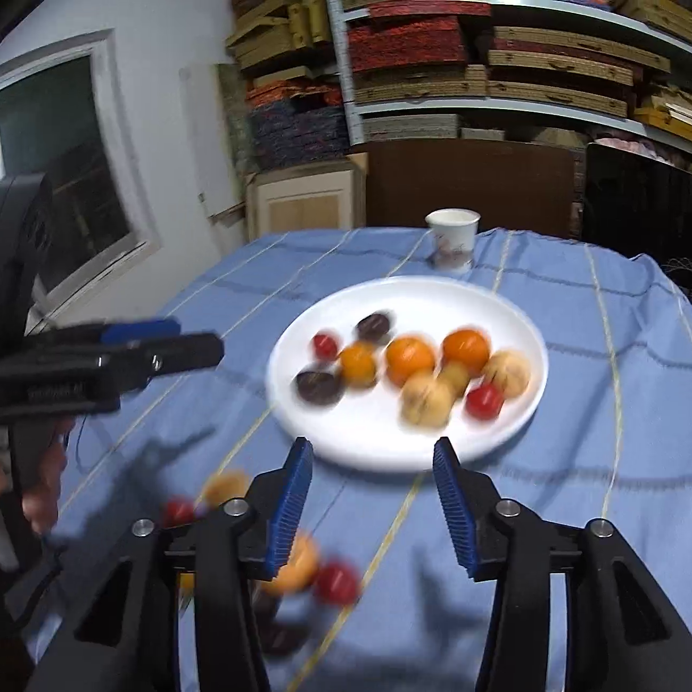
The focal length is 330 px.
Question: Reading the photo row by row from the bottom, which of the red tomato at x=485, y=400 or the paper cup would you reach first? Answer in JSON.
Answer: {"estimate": "the red tomato"}

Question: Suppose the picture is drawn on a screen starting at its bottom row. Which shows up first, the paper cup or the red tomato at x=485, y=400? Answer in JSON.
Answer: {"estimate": "the red tomato"}

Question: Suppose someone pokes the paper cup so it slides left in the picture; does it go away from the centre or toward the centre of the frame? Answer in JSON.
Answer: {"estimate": "toward the centre"}

